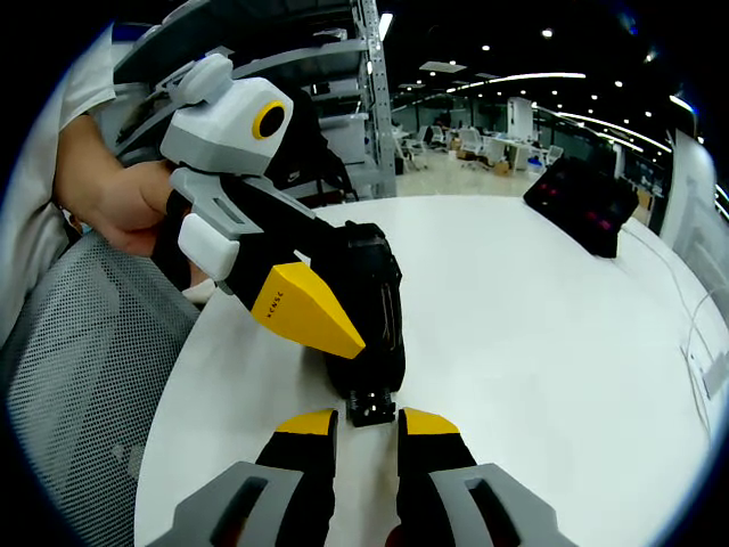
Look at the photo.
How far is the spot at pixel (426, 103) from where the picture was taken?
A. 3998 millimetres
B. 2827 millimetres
A
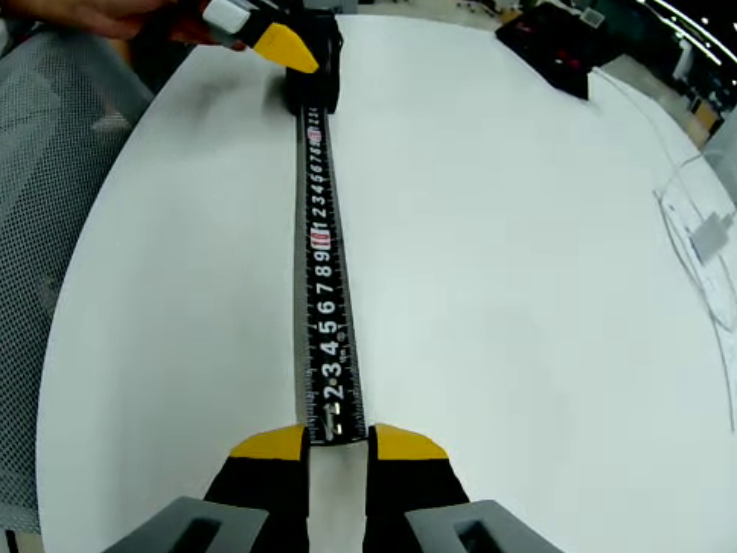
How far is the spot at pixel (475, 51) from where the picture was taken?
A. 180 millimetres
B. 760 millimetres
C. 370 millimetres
C
